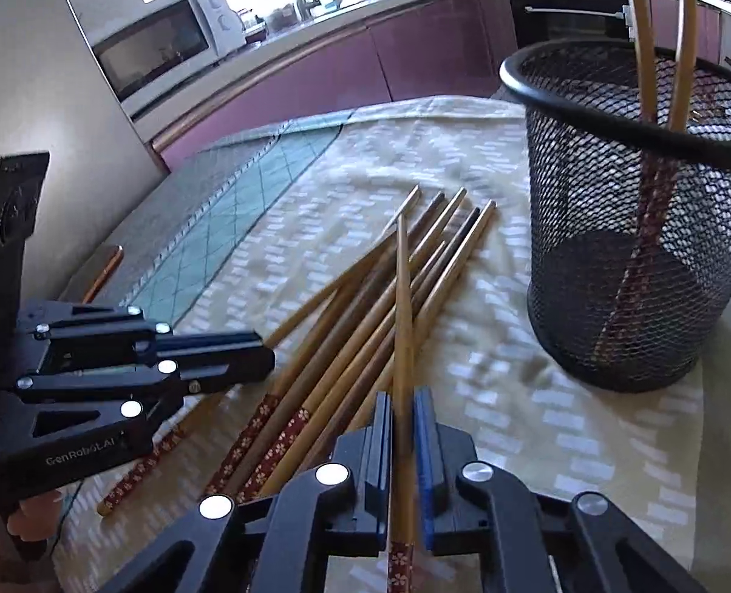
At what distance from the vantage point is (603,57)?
0.290ft

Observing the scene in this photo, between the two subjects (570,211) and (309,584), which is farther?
(570,211)

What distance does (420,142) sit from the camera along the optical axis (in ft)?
0.841

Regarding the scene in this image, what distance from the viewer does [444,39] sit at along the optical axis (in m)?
1.250

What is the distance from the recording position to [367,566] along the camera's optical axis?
9.8 cm

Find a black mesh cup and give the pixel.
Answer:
[639, 256]

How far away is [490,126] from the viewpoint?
241 millimetres

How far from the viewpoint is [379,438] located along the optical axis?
9.5 centimetres

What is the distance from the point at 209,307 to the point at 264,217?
0.080m

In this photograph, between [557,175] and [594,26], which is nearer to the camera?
[557,175]

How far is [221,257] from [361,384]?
15.6 cm

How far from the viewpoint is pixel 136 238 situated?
0.340m

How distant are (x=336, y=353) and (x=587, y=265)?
0.106 meters

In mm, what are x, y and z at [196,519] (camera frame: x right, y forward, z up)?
(-36, 61, -45)

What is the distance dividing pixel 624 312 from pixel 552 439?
0.048m

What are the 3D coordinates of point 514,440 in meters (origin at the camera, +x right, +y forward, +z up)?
(0.049, 0.110, -0.048)

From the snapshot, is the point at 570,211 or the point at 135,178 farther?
the point at 135,178

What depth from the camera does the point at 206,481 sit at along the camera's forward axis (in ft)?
0.448

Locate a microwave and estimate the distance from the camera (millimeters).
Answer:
(165, 43), 625 millimeters
